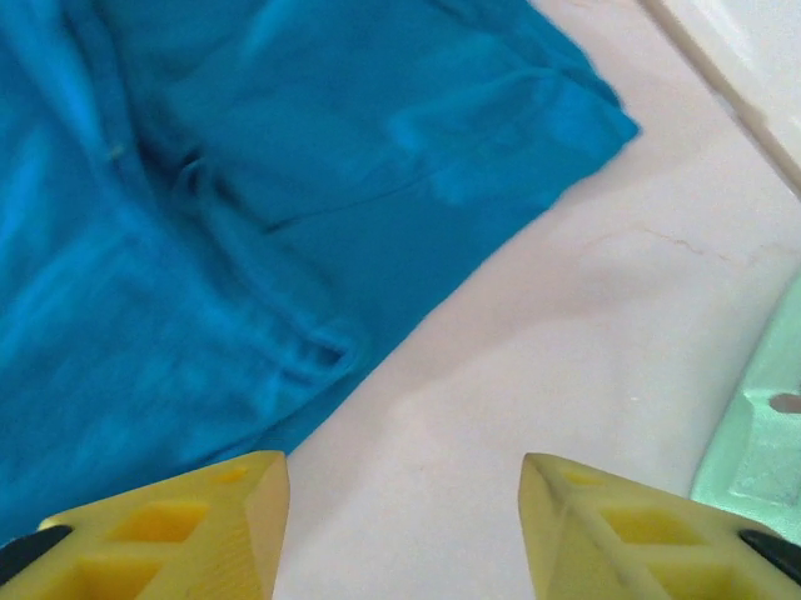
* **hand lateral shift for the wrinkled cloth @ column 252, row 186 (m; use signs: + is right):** -0.072
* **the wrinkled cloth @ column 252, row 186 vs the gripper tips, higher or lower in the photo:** higher
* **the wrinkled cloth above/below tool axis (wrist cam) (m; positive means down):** -0.016
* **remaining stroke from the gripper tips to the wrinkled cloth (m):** 0.161
